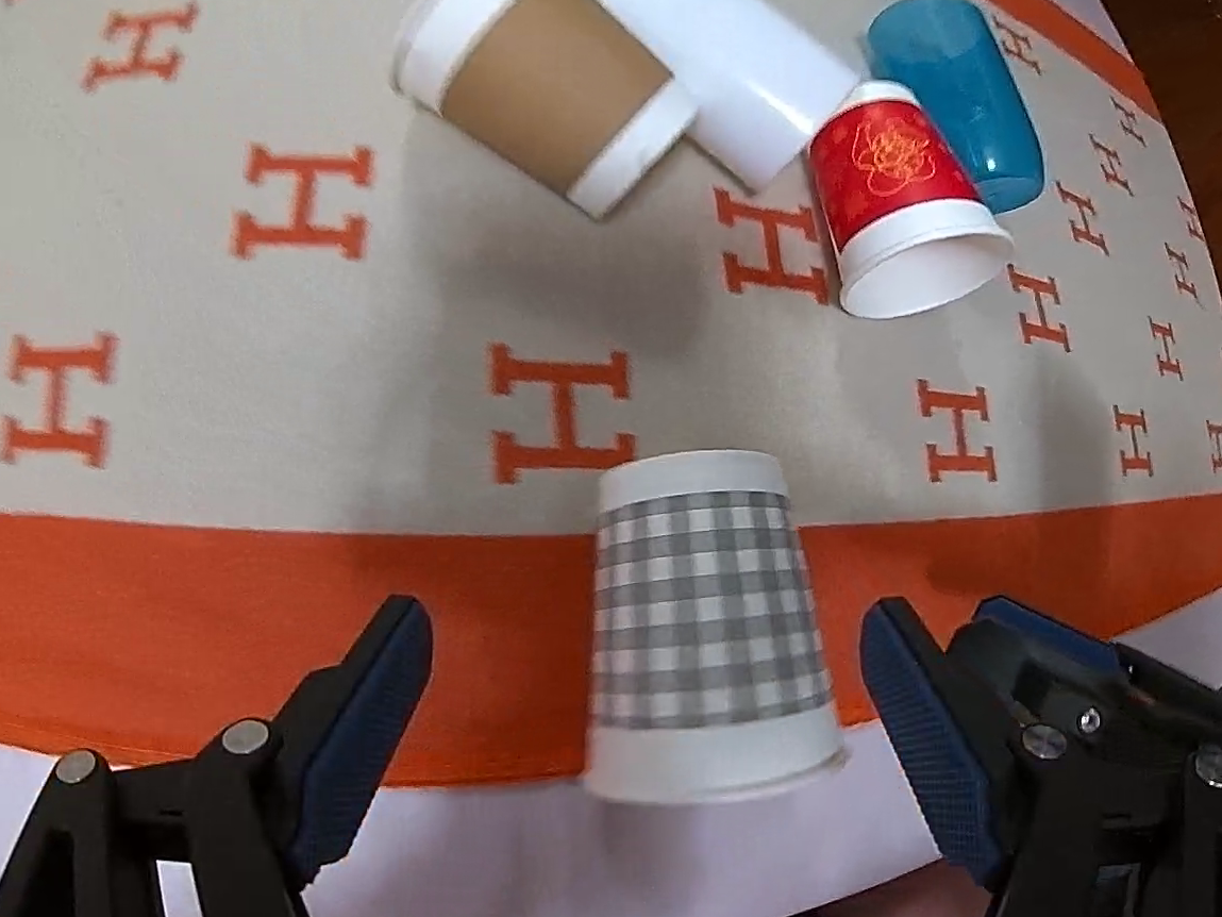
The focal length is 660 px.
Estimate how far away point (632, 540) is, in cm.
16.1
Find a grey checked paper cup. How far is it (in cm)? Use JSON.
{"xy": [708, 652], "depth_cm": 14.3}
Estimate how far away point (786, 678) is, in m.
0.144
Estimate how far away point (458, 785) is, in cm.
17.3
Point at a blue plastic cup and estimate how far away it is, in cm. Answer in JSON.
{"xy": [934, 43], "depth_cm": 24.1}
